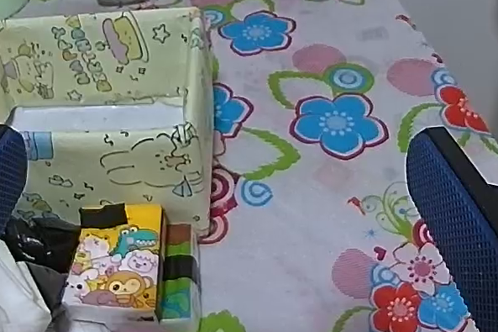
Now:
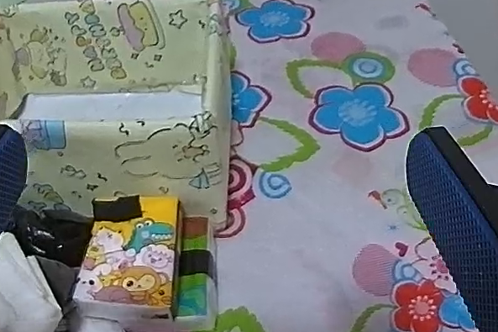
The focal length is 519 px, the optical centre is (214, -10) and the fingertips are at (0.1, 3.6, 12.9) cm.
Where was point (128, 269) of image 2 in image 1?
[114, 274]
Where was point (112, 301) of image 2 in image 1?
[100, 304]
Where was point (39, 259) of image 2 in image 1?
[28, 264]
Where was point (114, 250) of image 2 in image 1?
[101, 255]
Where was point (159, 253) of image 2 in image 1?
[143, 258]
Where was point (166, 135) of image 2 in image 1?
[149, 145]
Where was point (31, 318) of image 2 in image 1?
[22, 320]
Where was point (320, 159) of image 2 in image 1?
[301, 167]
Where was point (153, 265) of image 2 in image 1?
[138, 269]
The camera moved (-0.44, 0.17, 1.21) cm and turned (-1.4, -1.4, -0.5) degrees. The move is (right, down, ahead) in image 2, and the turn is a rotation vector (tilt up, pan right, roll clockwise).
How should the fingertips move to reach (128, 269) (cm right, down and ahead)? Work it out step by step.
In image 1: (114, 274)
Lens distortion: too large to triangulate
Estimated depth: about 23.7 cm
Right of the camera: about -4.5 cm
Down from the camera: about 14.4 cm
From the fingertips = (right, down, depth) - fingertips = (-4.5, 14.4, 23.7) - (0.1, 3.6, 12.9) = (-4.6, 10.8, 10.8) cm
Would closing now pinch that exact spot? no
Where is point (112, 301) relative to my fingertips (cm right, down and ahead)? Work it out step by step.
In image 1: (100, 304)
Lens distortion: too large to triangulate
Estimated depth: about 21.9 cm
Right of the camera: about -5.0 cm
Down from the camera: about 15.3 cm
From the fingertips = (right, down, depth) - fingertips = (-5.0, 15.3, 21.9) - (0.1, 3.6, 12.9) = (-5.1, 11.7, 9.0) cm
Would closing now pinch that exact spot? no
